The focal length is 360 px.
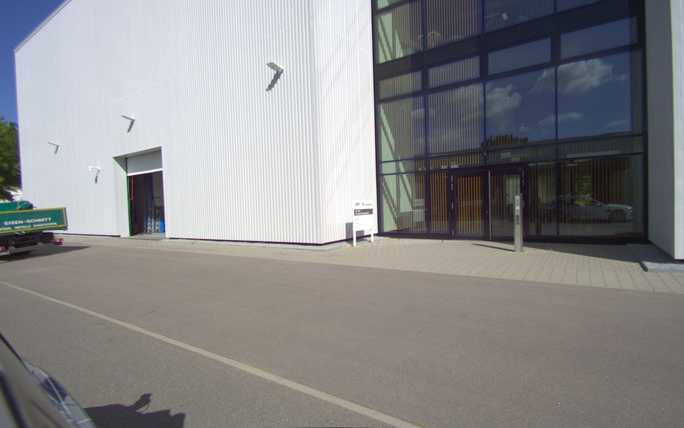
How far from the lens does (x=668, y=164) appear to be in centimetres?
769

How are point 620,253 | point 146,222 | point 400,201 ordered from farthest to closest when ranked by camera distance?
1. point 146,222
2. point 400,201
3. point 620,253

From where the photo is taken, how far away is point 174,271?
350 inches

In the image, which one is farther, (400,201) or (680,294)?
(400,201)

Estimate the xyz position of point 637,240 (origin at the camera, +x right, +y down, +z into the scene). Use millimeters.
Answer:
(8435, 763, 9980)

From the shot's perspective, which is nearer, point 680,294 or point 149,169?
point 680,294

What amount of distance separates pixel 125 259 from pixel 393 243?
894cm

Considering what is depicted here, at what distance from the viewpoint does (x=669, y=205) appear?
25.3 ft

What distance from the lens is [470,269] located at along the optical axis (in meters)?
7.32

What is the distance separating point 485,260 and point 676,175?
388 cm

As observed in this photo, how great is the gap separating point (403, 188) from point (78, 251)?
554 inches

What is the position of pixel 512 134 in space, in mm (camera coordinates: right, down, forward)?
(5704, -2469, 11555)

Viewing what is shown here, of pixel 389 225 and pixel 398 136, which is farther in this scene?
pixel 398 136

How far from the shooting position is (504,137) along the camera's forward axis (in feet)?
39.0

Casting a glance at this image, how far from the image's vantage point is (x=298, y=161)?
11.9 meters

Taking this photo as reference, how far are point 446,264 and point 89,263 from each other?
1061 centimetres

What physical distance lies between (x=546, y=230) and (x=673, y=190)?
417 centimetres

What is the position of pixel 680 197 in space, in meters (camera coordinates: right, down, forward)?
(6.48, -0.28, 6.70)

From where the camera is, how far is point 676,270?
6.27m

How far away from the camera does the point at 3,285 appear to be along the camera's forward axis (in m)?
8.33

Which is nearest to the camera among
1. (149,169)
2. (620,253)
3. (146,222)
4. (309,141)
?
(620,253)

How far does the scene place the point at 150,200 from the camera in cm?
2323

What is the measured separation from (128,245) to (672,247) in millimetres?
18522
